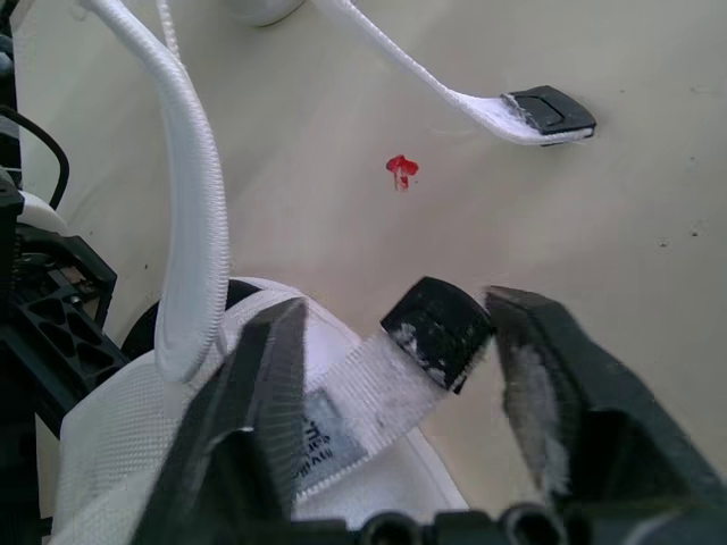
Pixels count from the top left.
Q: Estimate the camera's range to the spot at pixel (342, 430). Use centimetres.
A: 9.8 cm
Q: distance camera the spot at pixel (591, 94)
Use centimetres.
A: 13.7 cm
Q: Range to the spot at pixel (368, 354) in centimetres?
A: 10.4 cm
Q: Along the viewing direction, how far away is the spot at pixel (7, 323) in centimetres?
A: 14.6 cm
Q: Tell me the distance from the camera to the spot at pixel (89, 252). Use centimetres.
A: 18.4 cm
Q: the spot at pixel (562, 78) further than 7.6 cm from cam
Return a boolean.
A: true
